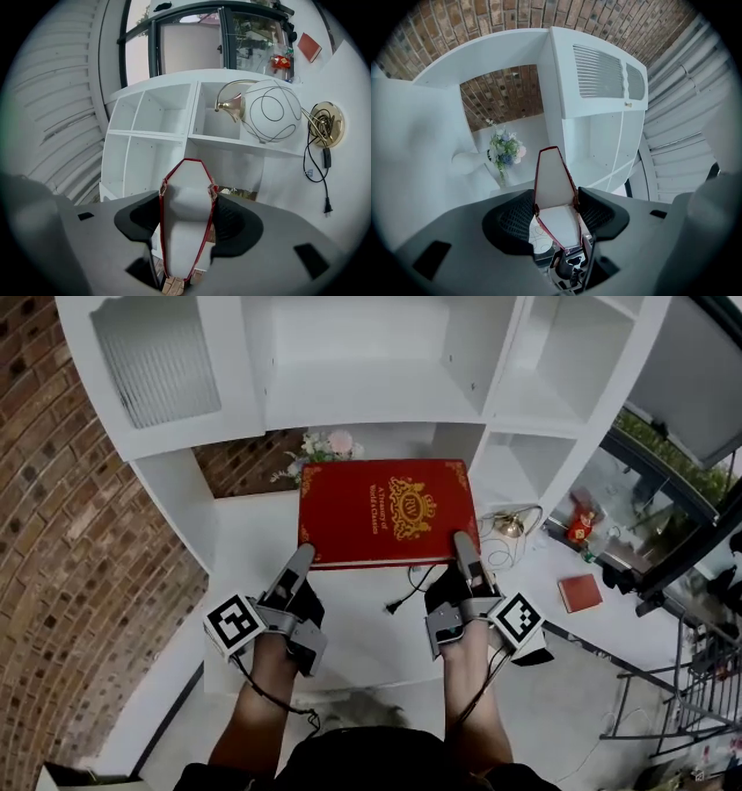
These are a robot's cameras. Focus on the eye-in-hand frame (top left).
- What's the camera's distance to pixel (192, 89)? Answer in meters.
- ~0.361 meters.
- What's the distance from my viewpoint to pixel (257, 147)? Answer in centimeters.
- ~26.5 centimeters.
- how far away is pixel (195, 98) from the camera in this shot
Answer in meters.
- ~0.352 meters.
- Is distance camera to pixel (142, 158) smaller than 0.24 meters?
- No.
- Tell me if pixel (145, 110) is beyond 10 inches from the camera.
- Yes.
